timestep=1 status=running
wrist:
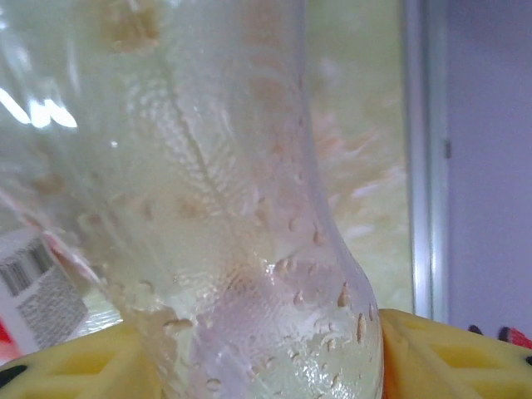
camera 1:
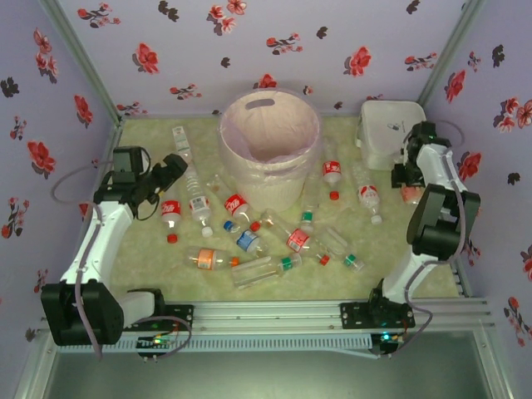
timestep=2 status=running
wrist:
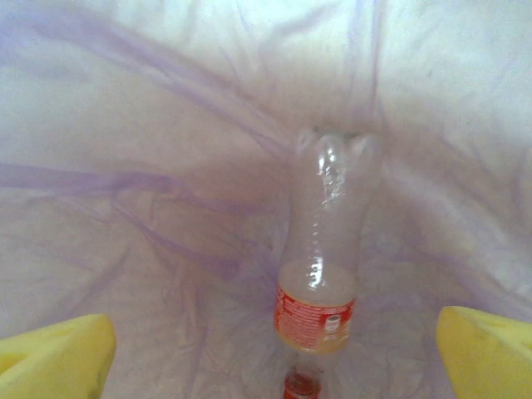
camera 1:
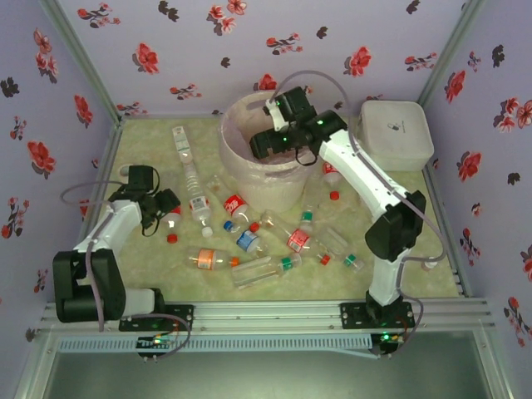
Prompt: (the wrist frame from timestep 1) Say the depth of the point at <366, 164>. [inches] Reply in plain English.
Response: The distance between the lens and the point at <366, 164> is 7.4 inches.

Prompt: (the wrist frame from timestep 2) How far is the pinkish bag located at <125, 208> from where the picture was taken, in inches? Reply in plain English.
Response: Relative to the camera, the pinkish bag located at <125, 208> sits at a depth of 7.9 inches.

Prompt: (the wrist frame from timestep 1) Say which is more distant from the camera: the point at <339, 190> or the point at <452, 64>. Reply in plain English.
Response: When the point at <339, 190> and the point at <452, 64> are compared by camera distance, the farther is the point at <452, 64>.

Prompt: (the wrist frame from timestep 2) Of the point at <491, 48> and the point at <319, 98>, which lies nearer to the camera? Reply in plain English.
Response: Depth-wise, of the point at <491, 48> and the point at <319, 98>, the nearer is the point at <491, 48>.

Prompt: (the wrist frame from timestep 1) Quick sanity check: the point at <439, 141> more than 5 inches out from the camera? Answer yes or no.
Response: Yes.

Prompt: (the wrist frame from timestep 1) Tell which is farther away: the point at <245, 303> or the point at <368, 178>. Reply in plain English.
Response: Of the point at <245, 303> and the point at <368, 178>, the more remote from the camera is the point at <368, 178>.

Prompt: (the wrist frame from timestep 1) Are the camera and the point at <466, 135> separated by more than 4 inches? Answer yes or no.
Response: Yes.

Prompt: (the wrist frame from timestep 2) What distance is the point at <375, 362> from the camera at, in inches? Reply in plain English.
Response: From the lens, the point at <375, 362> is about 10.3 inches away.

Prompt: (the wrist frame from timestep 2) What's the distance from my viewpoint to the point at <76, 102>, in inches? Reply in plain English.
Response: The distance from the camera to the point at <76, 102> is 5.2 inches.

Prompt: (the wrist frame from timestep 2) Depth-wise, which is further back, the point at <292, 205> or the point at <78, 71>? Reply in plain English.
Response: Comparing the point at <78, 71> and the point at <292, 205>, the more distant object is the point at <292, 205>.

